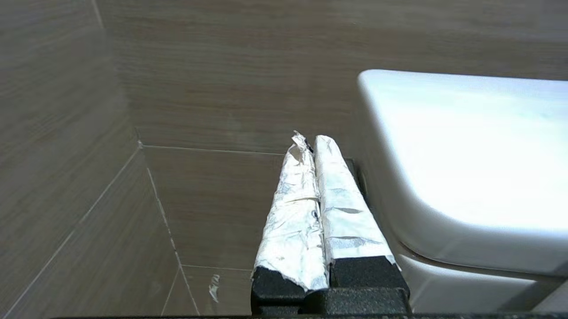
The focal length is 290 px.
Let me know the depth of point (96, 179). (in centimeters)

35.0 cm.

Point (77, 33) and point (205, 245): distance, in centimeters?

39.8 cm.

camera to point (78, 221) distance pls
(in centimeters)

32.4 cm.

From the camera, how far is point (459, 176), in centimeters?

12.5 cm.

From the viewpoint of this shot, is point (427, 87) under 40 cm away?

Yes.

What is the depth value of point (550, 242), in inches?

4.4 in.

